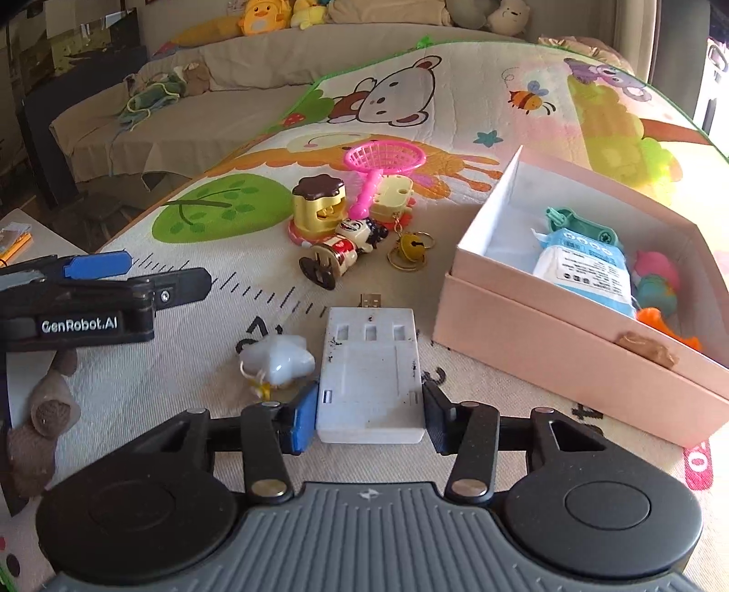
Question: So which is further, the spot at pixel x=140, y=199 or the spot at pixel x=150, y=372?
Answer: The spot at pixel x=140, y=199.

Question: Can you tell me which is farther away, the spot at pixel x=438, y=158 or the spot at pixel x=110, y=145?
Answer: The spot at pixel x=110, y=145.

Question: I want the one farther from the camera, the spot at pixel x=571, y=429 or the spot at pixel x=317, y=358.
Answer: The spot at pixel x=317, y=358.

Question: How far is the spot at pixel x=232, y=209 from me, looking through this camera?
Answer: 30.7 centimetres.

Question: How long would a straight line from the spot at pixel x=571, y=429 to the spot at pixel x=140, y=199 be?
Answer: 144.2 centimetres.

Question: Next, the distance between the spot at pixel x=232, y=209 and the spot at pixel x=150, y=372.
Answer: 18.9 centimetres.

